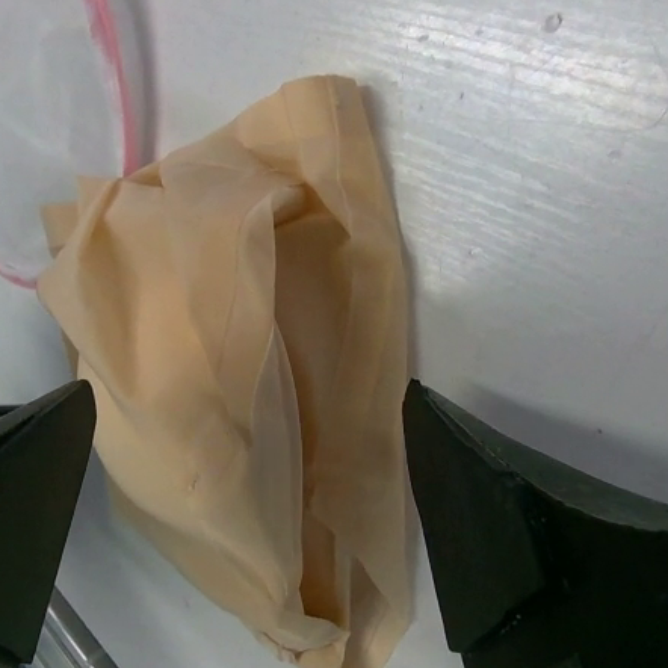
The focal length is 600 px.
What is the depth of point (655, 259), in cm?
12.9
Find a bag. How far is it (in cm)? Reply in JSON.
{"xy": [222, 284], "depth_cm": 15.4}
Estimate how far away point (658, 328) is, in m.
0.130
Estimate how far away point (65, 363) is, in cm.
28.6
